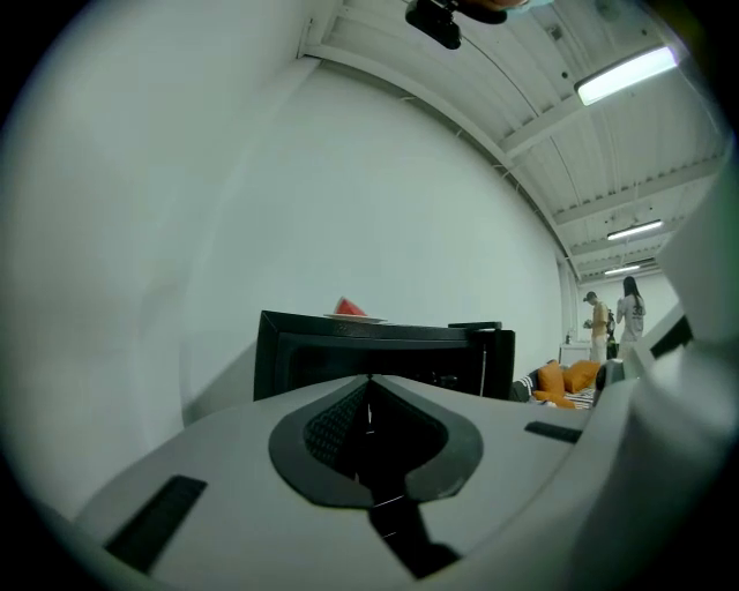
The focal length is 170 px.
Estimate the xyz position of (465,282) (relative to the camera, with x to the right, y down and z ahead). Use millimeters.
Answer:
(494, -58, 816)

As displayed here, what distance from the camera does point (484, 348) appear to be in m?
0.28

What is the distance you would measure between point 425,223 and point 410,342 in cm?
67.7

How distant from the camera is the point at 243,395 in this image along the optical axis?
38.4 centimetres

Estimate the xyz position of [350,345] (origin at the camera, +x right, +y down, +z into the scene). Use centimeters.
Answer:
(-2.1, 6.1, 19.9)

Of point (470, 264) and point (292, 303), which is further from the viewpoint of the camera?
point (470, 264)

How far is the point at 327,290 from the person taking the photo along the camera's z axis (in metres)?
0.53

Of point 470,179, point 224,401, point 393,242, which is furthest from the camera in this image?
point 470,179

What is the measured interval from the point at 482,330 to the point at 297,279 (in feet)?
1.58

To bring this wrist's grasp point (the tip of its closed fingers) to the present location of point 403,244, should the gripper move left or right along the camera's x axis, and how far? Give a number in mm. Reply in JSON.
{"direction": "right", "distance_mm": 133}

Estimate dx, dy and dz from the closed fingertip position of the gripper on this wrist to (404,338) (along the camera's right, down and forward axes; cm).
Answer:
(4.2, 0.8, 12.2)

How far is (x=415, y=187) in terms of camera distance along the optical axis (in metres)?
0.76

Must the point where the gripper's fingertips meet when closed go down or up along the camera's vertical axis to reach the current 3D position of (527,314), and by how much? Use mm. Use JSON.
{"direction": "down", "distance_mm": 119}

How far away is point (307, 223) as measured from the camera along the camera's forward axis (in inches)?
20.74

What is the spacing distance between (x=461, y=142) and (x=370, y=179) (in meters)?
1.25

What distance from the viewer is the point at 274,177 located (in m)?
0.49

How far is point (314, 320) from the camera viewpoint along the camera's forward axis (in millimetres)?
188

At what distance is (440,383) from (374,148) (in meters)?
0.97

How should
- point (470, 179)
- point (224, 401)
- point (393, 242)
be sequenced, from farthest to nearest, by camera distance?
point (470, 179) → point (393, 242) → point (224, 401)

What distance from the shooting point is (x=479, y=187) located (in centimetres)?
107.6

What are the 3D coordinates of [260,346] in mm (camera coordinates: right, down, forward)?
(-111, 55, 158)

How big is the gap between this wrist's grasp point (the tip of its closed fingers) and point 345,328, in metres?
0.10

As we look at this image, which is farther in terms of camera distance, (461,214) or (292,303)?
(461,214)

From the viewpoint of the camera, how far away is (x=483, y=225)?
984 millimetres

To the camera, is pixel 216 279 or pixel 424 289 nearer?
pixel 216 279

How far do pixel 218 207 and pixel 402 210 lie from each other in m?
0.68

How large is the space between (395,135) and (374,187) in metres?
0.48
